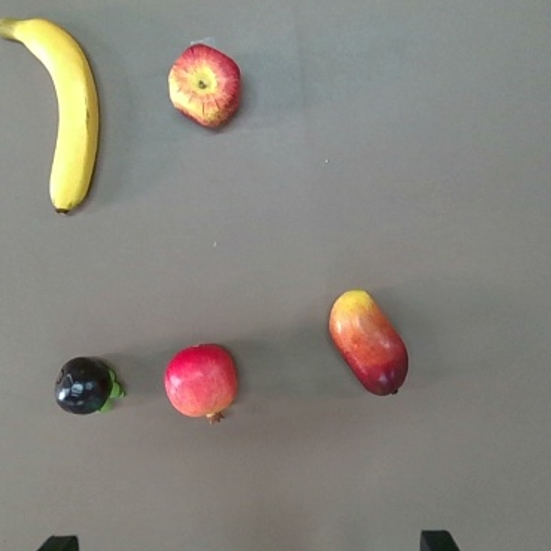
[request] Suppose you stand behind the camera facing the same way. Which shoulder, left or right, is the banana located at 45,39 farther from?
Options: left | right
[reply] right
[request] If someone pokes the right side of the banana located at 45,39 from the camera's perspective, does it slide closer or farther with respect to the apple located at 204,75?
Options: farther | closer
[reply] farther
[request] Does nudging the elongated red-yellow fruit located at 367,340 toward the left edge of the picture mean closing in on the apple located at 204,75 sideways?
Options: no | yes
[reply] yes
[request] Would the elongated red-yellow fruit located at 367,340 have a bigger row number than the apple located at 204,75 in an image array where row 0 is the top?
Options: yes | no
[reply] yes
